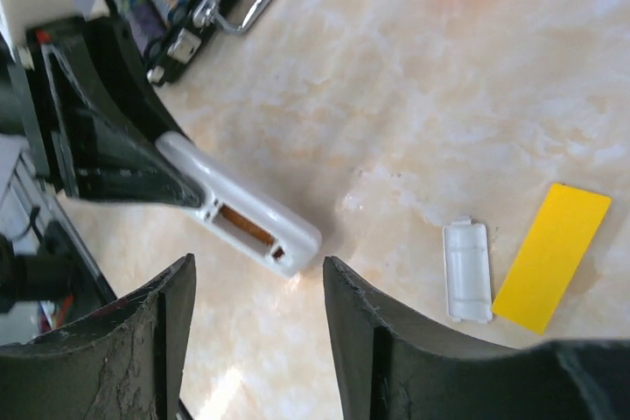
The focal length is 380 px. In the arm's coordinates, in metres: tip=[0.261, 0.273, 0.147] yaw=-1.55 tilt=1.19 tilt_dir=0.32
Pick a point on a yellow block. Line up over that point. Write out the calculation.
Yellow block: at (573, 209)
Where the gripper would land: (379, 277)
Error right in the image ≈ 0.108 m
Error up in the image ≈ 0.030 m
Image right, in the arm's axes = (cos(yaw), sin(yaw)) = (cos(-1.55), sin(-1.55)) = (0.021, -1.000)
Image up, in the arm's axes = (-sin(yaw), cos(yaw)) = (1.000, 0.021)
Move = error right * image right + error up * image up = 0.108 * (0.021, -1.000) + 0.030 * (1.000, 0.021) = (0.032, -0.107) m
Goal = tip + move = (0.261, 0.273) + (0.032, -0.107) = (0.293, 0.166) m
Length of the move = sqrt(0.032^2 + (-0.107)^2) = 0.112 m
Already lined up (within 0.02 m)? 0.112 >= 0.02, so no
